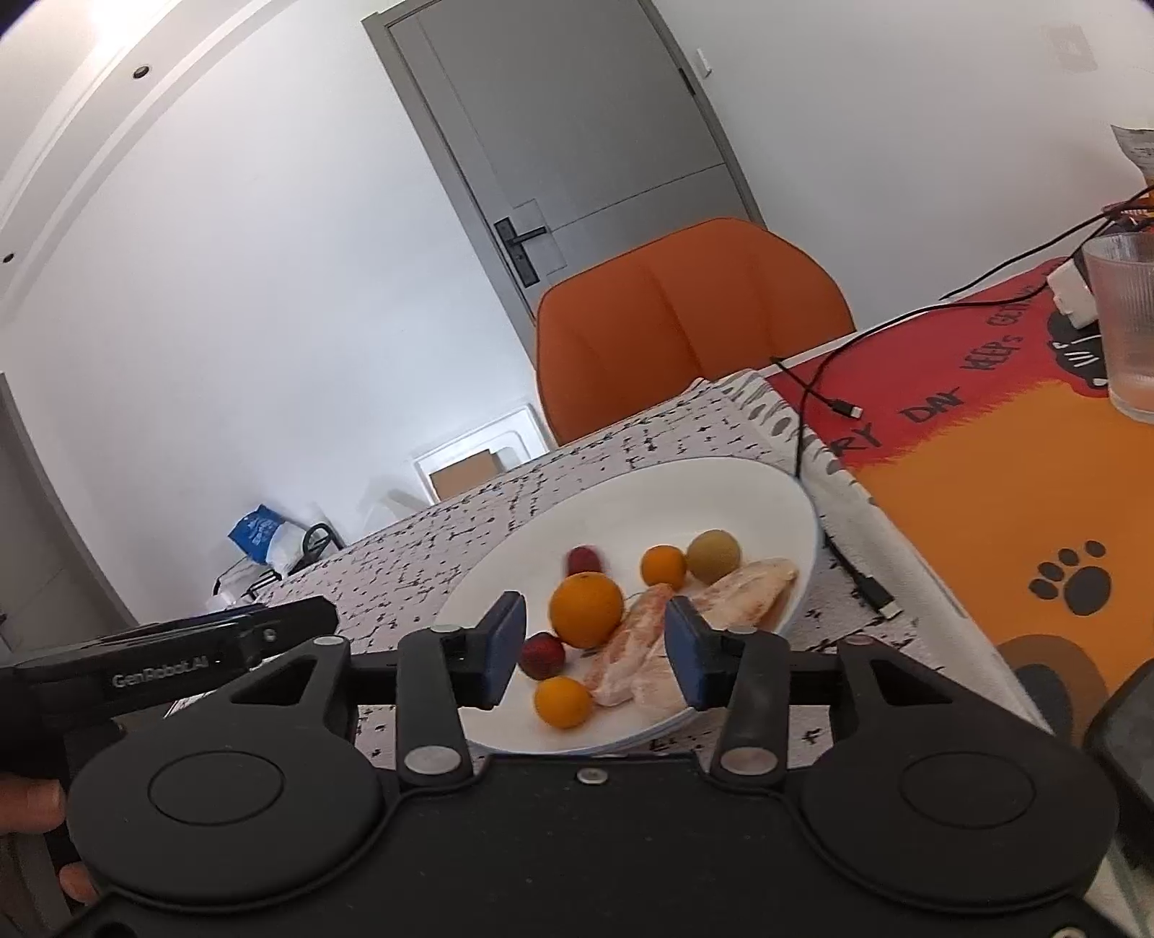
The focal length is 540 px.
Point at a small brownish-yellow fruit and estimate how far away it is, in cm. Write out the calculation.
Position in the image: (715, 552)
Opposite edges: (688, 570), (736, 540)
Span in the image = sqrt((736 - 688)**2 + (570 - 540)**2) = 57 px
Physical span ~ 2.7 cm
Distance = focal length * physical span / span in the image = 540 * 2.7 / 57 = 25.6 cm
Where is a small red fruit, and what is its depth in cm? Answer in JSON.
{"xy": [542, 656], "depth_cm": 24.7}
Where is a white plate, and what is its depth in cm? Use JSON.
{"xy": [667, 503], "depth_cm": 31.7}
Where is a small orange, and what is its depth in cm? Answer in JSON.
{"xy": [562, 701], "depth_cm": 21.0}
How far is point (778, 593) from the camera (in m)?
0.20
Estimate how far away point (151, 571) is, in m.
2.01
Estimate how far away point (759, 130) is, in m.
1.21
